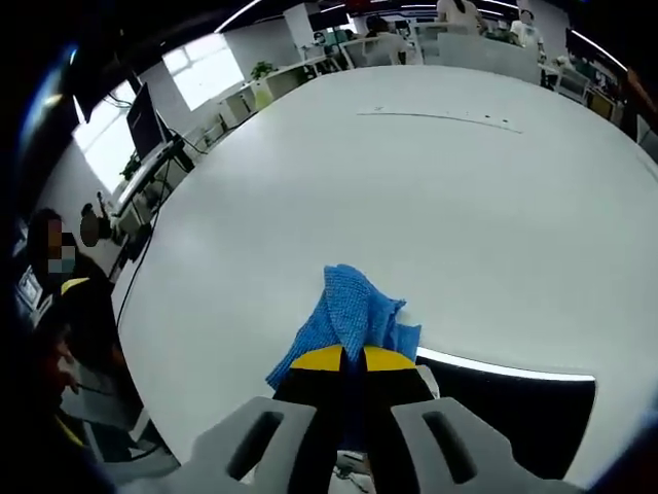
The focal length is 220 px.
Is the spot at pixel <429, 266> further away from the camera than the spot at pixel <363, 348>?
yes
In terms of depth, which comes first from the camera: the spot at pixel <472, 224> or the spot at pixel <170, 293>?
the spot at pixel <472, 224>
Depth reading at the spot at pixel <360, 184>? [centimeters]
about 23.2cm
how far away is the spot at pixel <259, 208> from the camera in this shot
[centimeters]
about 26.2cm
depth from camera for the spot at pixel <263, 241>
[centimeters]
about 22.3cm
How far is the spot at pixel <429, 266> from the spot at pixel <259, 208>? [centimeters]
about 21.2cm
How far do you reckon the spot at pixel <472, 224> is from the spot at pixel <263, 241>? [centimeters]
about 20.8cm
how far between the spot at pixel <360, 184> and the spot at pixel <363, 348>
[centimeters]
about 18.1cm
